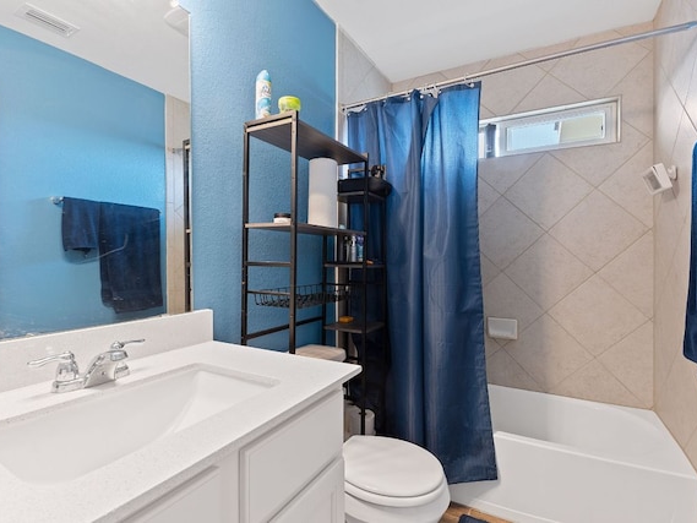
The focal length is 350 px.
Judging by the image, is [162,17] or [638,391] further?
[638,391]

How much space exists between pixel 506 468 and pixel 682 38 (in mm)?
1957

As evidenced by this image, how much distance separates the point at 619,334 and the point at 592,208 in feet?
2.34

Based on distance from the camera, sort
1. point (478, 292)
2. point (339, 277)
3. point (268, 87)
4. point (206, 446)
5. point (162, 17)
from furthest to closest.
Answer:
point (339, 277) > point (478, 292) > point (268, 87) > point (162, 17) > point (206, 446)

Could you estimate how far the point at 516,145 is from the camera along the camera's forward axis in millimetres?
2242

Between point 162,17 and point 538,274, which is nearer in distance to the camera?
point 162,17

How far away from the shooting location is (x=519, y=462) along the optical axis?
1589mm

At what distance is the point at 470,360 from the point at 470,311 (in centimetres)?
23

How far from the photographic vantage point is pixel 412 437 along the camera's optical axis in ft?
5.63

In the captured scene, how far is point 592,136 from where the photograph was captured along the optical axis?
2072 millimetres

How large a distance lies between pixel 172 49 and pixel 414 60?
5.36 feet

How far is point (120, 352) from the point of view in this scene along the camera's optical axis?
31.3 inches

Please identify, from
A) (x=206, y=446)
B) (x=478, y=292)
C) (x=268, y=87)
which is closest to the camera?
(x=206, y=446)

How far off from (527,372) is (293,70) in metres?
2.13

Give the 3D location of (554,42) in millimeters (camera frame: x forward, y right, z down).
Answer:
(2098, 1199, -1280)

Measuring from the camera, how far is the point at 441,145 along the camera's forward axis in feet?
5.64

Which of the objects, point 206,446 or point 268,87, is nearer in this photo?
point 206,446

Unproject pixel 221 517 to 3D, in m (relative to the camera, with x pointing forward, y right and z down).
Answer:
(0.57, -0.21, 0.41)

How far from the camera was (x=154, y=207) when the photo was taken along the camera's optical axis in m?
1.05

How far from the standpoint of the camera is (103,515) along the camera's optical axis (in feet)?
1.27

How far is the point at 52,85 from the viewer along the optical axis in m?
0.80

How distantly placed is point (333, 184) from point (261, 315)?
622 mm

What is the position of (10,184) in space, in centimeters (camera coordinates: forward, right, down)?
(73, -72, -16)
